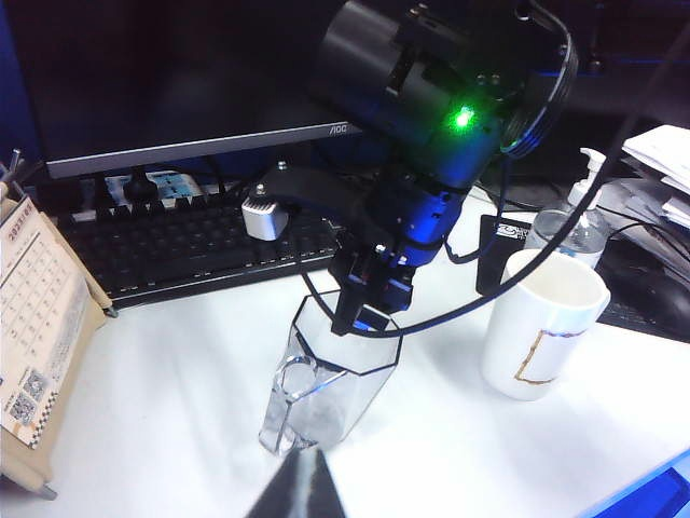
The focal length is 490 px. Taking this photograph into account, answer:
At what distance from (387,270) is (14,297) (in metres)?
0.271

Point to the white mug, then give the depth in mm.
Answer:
[539,336], 407 mm

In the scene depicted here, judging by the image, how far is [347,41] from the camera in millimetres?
259

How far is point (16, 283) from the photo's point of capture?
1.183ft

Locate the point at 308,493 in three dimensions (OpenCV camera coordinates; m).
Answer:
(-0.008, 0.040, 0.085)

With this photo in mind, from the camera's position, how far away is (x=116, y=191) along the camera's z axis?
59.7cm

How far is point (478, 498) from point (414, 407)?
3.53 inches

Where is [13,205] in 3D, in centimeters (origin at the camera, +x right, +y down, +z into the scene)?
(-26.7, -4.3, 38.5)

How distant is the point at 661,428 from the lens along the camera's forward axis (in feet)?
1.481

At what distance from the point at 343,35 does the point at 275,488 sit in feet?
0.774

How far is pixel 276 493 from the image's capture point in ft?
0.269

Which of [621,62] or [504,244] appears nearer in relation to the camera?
[621,62]

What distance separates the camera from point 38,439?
1.121 ft

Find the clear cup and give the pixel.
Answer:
(329,382)

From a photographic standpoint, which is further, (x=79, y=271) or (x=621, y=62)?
(x=79, y=271)

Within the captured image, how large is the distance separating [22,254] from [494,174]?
0.694 metres

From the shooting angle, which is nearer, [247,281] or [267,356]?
[267,356]

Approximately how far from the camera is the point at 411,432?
16.41 inches

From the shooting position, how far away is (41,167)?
1.402ft
